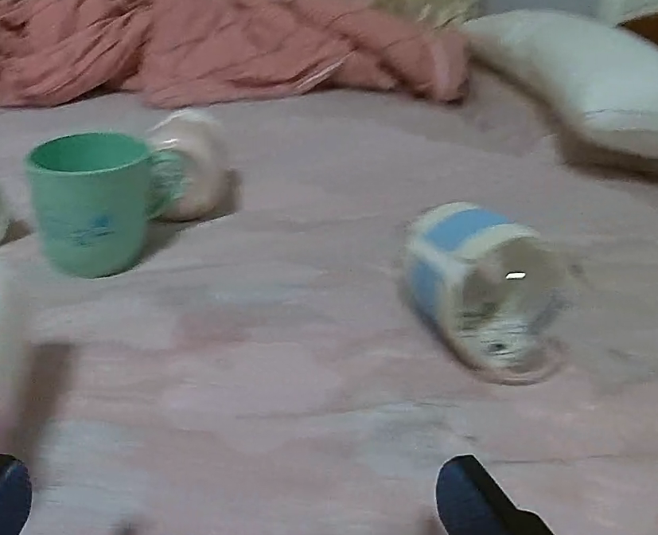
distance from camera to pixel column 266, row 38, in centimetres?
about 95.6 cm
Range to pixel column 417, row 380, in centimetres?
about 24.6 cm
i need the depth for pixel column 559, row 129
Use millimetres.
about 760 mm
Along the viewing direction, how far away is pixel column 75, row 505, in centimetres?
about 14.6 cm
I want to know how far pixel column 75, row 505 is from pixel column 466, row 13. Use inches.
about 51.4 in
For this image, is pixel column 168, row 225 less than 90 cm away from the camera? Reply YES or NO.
YES
